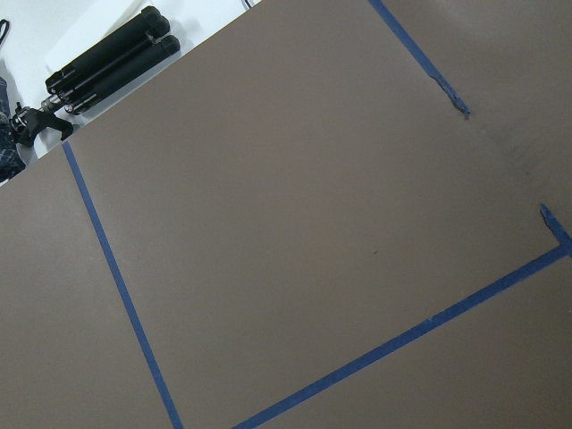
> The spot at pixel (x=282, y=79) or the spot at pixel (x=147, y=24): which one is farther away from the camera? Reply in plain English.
Looks like the spot at pixel (x=147, y=24).
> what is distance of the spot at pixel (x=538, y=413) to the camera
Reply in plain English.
Close to 34.0 cm.
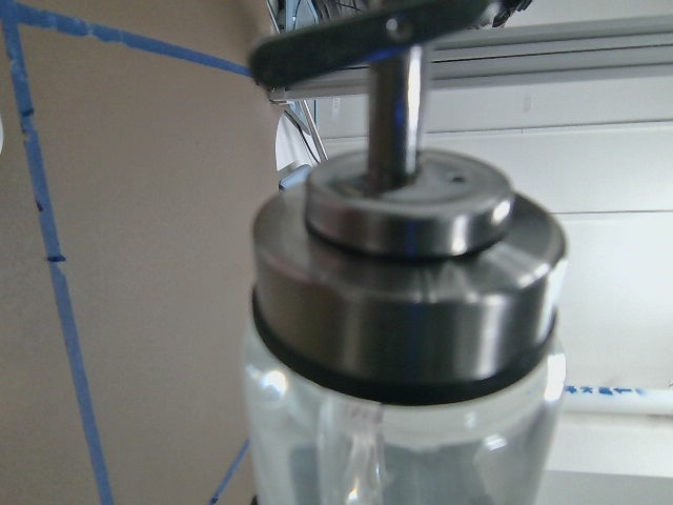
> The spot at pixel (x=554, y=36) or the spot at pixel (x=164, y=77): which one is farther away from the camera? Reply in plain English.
Looks like the spot at pixel (x=554, y=36).
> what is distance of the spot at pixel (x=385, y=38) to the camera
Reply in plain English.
Close to 18.9 cm.
